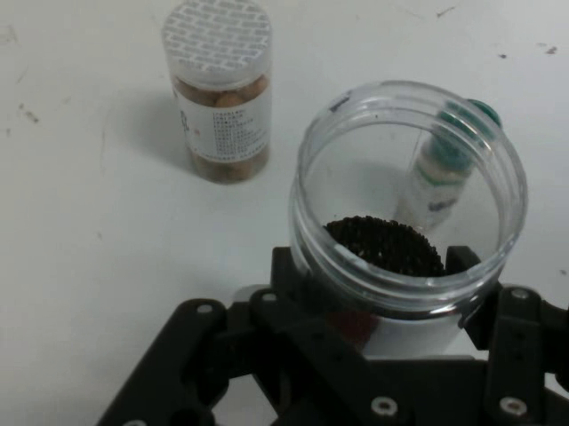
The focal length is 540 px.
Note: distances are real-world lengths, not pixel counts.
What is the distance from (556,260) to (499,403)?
32.5 centimetres

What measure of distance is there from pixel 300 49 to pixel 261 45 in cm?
17.3

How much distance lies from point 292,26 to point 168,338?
41.4 cm

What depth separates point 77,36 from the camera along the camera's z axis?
472 mm

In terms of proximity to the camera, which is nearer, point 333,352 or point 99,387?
point 333,352

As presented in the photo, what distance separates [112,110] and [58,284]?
149mm

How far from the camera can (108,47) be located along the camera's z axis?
467 millimetres

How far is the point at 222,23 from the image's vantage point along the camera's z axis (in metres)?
0.319

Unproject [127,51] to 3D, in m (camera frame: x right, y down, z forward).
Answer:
(-0.135, -0.139, 0.466)

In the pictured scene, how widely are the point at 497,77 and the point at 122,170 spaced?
322 millimetres

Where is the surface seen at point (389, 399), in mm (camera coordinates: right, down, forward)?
(18, 33, 95)

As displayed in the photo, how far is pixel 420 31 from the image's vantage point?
48.9cm

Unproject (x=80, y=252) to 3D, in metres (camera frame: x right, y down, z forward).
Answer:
(-0.142, 0.028, 0.375)

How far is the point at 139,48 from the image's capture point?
46.8 centimetres

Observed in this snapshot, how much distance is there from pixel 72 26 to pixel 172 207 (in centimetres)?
20.8

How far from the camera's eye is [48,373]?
0.337m

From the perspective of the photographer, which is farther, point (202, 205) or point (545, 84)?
point (545, 84)

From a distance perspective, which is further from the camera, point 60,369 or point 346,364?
point 60,369

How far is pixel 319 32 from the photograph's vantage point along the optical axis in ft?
1.590

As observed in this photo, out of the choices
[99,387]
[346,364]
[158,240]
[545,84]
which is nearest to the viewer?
[346,364]

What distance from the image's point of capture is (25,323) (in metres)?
0.350

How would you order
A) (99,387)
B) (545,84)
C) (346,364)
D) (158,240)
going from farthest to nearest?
(545,84), (158,240), (99,387), (346,364)

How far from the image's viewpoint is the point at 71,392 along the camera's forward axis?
0.332 metres
